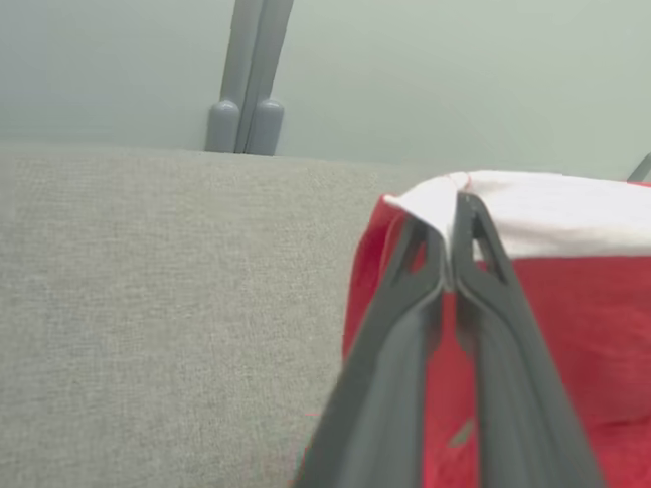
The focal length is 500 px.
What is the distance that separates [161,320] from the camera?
0.32m

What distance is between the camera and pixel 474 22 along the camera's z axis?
0.71 meters

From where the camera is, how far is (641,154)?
1.06 m

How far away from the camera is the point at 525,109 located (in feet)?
2.86

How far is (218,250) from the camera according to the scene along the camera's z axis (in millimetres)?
364

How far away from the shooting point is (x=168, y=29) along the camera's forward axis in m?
0.63

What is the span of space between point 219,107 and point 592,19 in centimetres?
63.7

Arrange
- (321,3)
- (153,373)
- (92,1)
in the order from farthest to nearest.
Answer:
(321,3) → (92,1) → (153,373)

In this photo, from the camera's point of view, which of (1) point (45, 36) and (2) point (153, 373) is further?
(1) point (45, 36)

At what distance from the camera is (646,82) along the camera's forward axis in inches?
34.81

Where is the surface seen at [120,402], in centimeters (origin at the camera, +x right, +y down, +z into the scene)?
(-10.0, 7.9, 28.1)

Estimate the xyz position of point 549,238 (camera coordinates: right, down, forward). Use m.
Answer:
(0.055, -0.001, 0.114)

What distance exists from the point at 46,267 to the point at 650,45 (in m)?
1.00

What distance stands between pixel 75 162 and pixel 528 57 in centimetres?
70.3

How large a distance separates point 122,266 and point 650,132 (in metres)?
1.13

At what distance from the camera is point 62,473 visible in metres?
0.26

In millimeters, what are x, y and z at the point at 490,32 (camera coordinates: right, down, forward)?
(261, -342, 730)

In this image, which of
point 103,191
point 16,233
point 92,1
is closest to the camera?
point 16,233

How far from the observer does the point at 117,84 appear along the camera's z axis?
673 mm

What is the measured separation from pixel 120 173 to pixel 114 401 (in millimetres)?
187

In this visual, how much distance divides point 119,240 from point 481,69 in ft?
2.14

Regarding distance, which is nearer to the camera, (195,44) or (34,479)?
(34,479)

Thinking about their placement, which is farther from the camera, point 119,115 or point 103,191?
point 119,115
